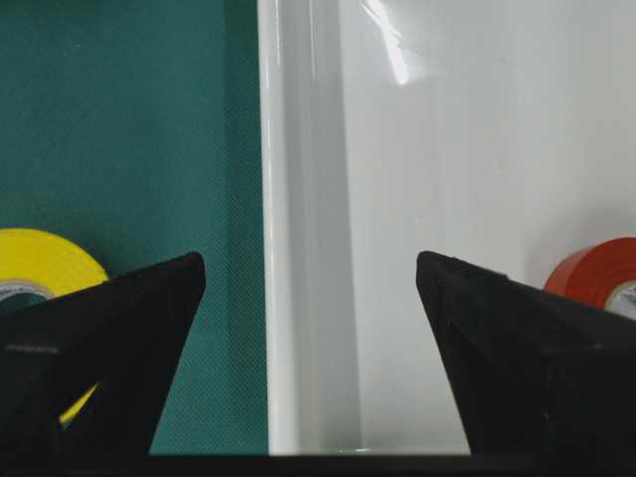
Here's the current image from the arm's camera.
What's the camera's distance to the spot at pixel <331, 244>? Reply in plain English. The camera is 27.5 cm from the spot at pixel <331, 244>.
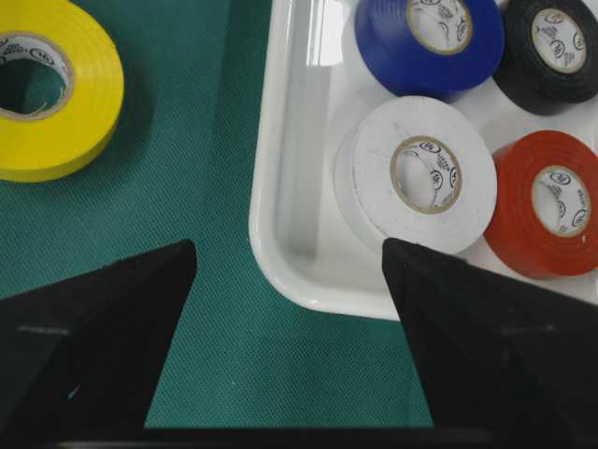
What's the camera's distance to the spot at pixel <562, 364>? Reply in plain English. The camera is 7.9 cm from the spot at pixel <562, 364>.
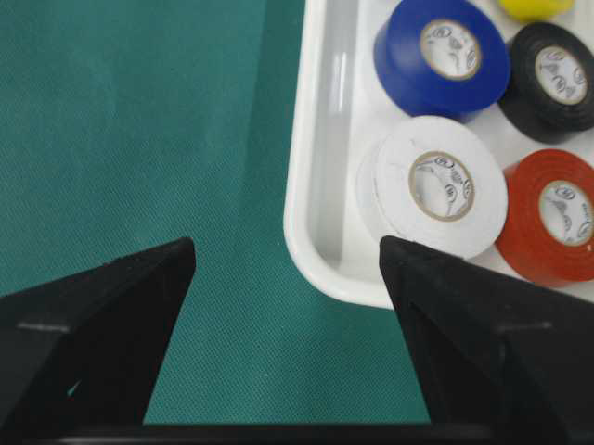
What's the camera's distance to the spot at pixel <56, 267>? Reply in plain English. The camera is 25.1 cm from the spot at pixel <56, 267>.
